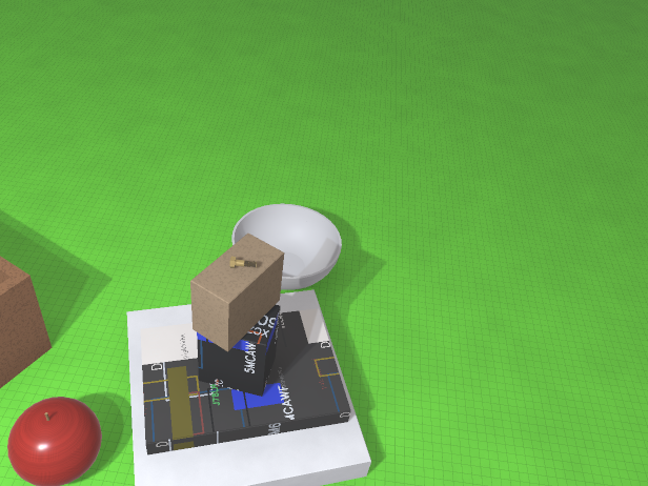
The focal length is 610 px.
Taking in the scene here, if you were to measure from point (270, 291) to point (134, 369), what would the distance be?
7.60 inches

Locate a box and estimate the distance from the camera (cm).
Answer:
(236, 291), 52.1 cm

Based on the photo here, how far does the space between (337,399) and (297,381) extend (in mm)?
46

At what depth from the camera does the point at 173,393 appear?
61.5cm

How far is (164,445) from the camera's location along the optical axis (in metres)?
0.583

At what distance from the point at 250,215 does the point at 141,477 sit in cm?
37.3

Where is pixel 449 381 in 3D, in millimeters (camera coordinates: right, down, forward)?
(150, 165, 733)

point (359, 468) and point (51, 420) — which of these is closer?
point (51, 420)

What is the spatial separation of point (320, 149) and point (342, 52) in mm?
386

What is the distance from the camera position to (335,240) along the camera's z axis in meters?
0.828

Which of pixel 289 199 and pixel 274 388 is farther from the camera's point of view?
pixel 289 199

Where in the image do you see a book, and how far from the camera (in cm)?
(233, 412), 60.7 cm

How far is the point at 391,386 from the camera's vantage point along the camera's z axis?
2.356 ft

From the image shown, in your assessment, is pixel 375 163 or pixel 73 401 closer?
pixel 73 401

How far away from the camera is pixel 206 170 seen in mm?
977

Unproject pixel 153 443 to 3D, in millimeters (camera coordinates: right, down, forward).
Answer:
(-161, 188, 576)

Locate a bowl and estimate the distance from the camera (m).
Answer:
(296, 239), 0.866 m

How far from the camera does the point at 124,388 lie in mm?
675

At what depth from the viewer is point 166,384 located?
2.041 feet

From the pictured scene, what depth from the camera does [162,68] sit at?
1.198 m
